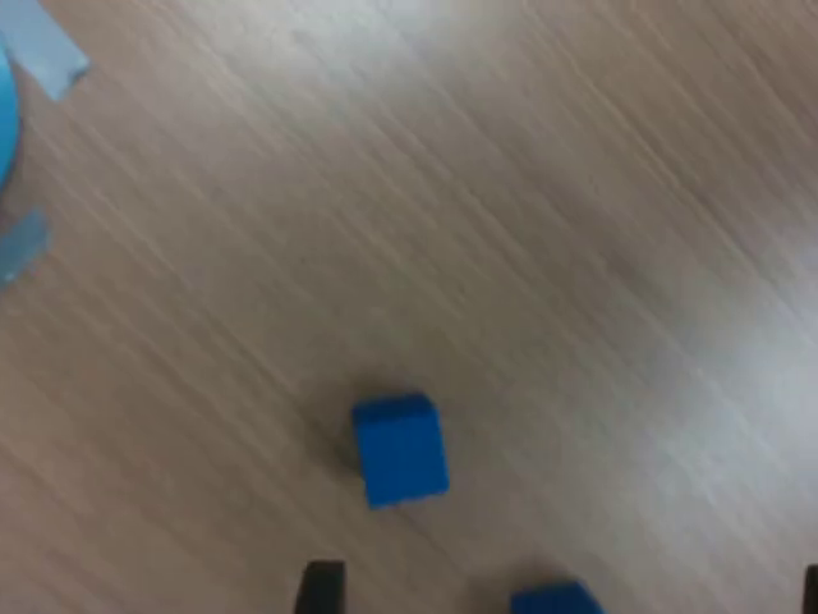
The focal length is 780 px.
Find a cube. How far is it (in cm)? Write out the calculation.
Pixel: (399, 435)
Endpoints: (392, 397), (410, 499)
Size in the image = √((410 - 392)² + (499 - 397)²) = 104 px
Real size ≈ 3.4 cm
Depth = focal length · real size / size in the image = 780 · 3.4 / 104 = 25.5 cm
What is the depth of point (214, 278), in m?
0.247
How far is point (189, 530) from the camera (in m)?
0.253
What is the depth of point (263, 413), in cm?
25.3
